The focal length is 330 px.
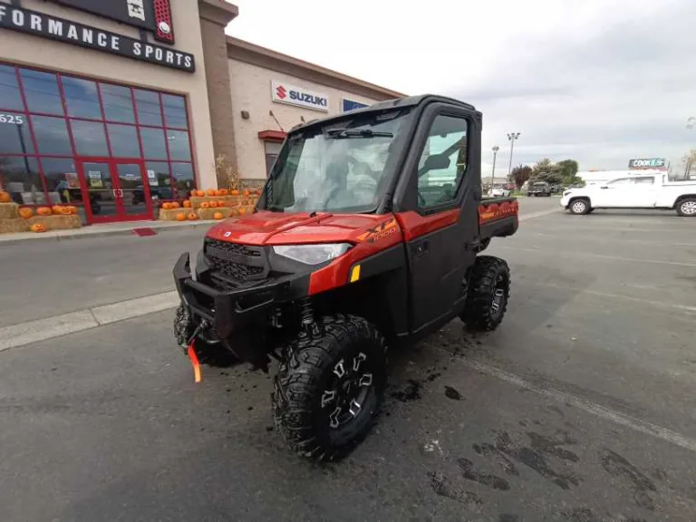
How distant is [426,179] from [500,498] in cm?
208

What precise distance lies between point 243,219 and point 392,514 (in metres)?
2.26

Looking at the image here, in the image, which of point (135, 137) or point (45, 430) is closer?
point (45, 430)

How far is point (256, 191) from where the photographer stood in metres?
16.2

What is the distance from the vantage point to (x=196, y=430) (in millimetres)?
2395

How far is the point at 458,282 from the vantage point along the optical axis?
3.07m

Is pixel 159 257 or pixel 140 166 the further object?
pixel 140 166

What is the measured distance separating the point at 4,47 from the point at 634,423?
17451 mm

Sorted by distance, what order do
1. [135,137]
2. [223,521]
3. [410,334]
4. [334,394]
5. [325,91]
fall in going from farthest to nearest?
[325,91]
[135,137]
[410,334]
[334,394]
[223,521]

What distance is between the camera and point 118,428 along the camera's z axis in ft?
7.93

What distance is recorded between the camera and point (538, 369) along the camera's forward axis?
3098 millimetres

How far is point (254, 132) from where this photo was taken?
17.9 metres

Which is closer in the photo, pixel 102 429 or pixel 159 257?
pixel 102 429

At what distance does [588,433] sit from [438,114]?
2.53m

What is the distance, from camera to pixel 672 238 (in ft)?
32.1

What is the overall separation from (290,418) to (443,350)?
205cm

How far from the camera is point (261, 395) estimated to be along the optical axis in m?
2.78

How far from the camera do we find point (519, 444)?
7.18 ft

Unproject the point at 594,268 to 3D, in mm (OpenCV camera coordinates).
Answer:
(4972, 156, 6727)

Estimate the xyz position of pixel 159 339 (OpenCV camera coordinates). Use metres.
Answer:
(-2.17, 0.90, 3.82)

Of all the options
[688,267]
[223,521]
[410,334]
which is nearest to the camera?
[223,521]

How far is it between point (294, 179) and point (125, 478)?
2397 mm

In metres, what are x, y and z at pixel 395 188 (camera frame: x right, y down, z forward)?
(0.33, -0.51, 2.33)
